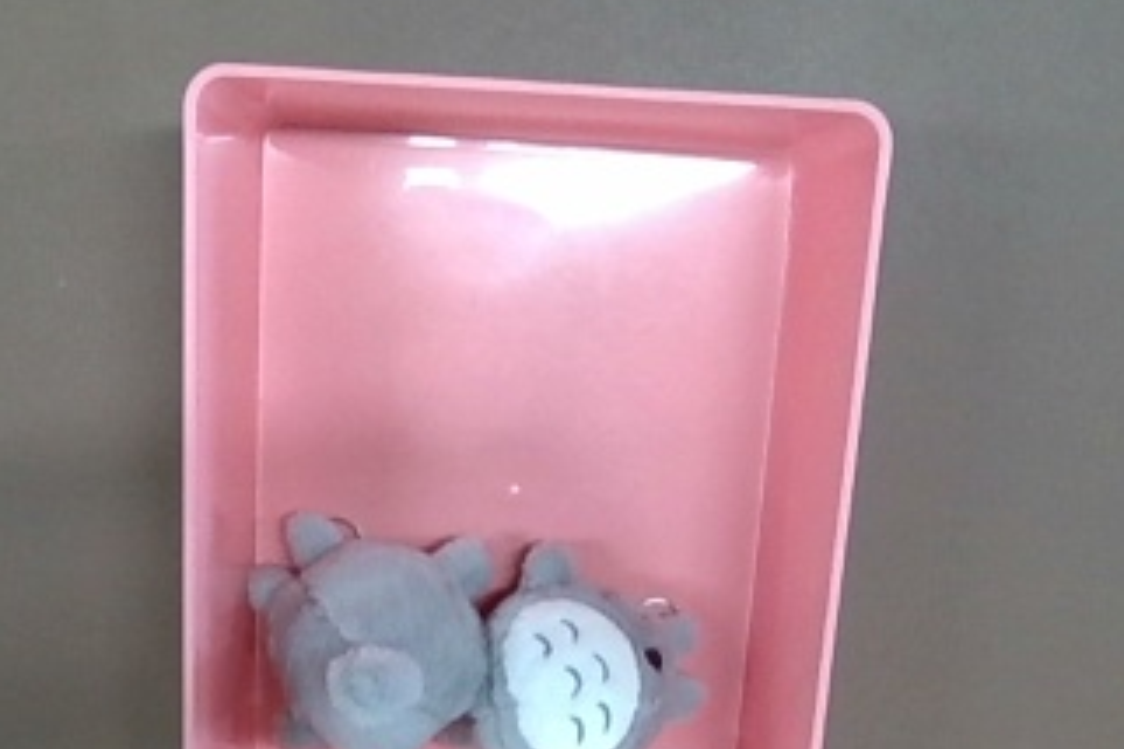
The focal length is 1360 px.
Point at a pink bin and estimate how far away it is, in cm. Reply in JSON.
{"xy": [512, 313], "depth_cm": 56.8}
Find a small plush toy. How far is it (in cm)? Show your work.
Pixel: (372, 628)
Opposite edges: (267, 635), (484, 649)
Size in pixels = √((484 − 267)² + (649 − 635)²) = 217 px
Real size ≈ 8.8 cm
Distance from the camera = focal length × real size / size in pixels = 1360 × 8.8 / 217 = 55.2 cm
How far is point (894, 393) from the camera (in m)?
0.578
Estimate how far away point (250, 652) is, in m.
0.594
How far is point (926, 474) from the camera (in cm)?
58.7
